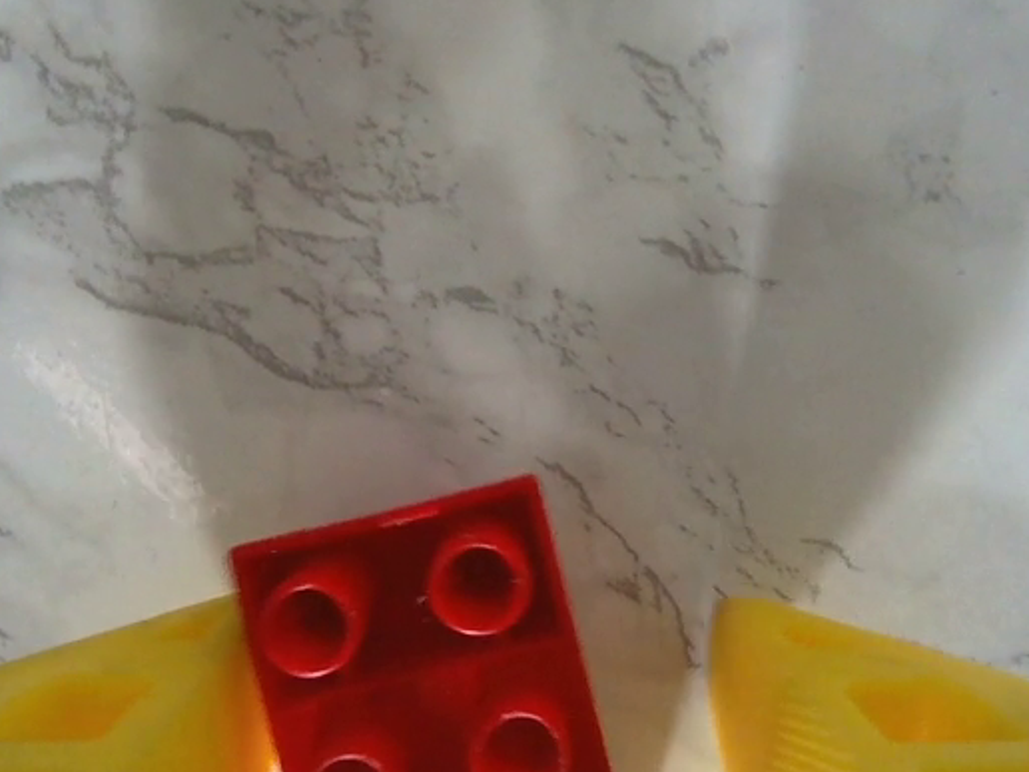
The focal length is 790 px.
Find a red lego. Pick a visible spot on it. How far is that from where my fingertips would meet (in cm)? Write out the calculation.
Where the fingertips would meet: at (501, 636), depth ≈ 9.3 cm
Red lego: at (427, 649), depth ≈ 7.5 cm
Forward = object depth - fingertip depth = 7.5 - 9.3 = -1.8 cm
Right of the fingertips ≈ -0.7 cm
Down from the fingertips ≈ -0.6 cm
Total distance = sqrt(forward^2 + right^2 + down^2) = sqrt((-1.8)^2 + (-0.7)^2 + (-0.6)^2) = 2.0 cm
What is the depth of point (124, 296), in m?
0.095
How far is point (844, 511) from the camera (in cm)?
9.5
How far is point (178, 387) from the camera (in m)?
0.095
